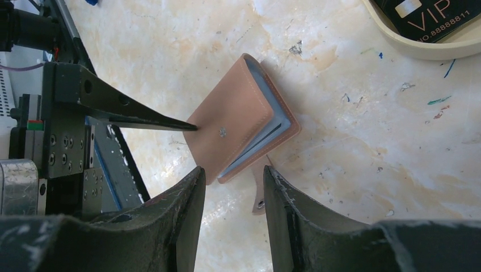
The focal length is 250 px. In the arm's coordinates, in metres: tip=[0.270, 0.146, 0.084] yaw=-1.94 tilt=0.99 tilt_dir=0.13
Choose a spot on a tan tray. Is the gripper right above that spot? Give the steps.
Tan tray: at (460, 45)
Spot straight below the gripper: (285, 159)
Offset right in the picture ≈ 0.104 m
Offset up in the picture ≈ 0.064 m
Picture right, in the arm's axes = (cos(yaw), sin(yaw)) = (cos(-1.94), sin(-1.94)) = (-0.361, -0.933)
Picture up, in the arm's axes = (-sin(yaw), cos(yaw)) = (0.933, -0.361)
Move = offset right × picture right + offset up × picture up = 0.104 × (-0.361, -0.933) + 0.064 × (0.933, -0.361) = (0.022, -0.120) m
Goal = tip + move = (0.270, 0.146) + (0.022, -0.120) = (0.292, 0.026) m
Length of the move = √(0.022² + (-0.120)²) = 0.122 m
Lined up (within 0.02 m)? 0.122 ≥ 0.02, so no
